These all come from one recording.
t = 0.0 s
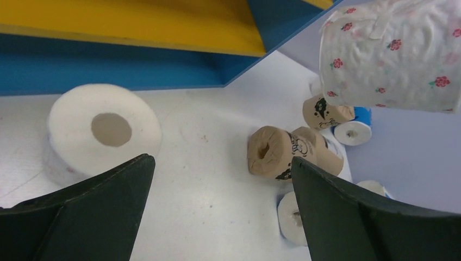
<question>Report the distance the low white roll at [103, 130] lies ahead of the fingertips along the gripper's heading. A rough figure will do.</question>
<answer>3 inches</answer>
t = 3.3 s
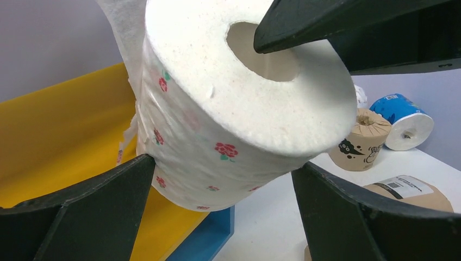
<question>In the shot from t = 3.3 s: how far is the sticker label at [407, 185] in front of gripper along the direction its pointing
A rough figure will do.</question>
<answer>4 inches</answer>
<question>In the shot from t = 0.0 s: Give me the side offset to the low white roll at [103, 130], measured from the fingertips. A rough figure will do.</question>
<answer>5 inches left</answer>
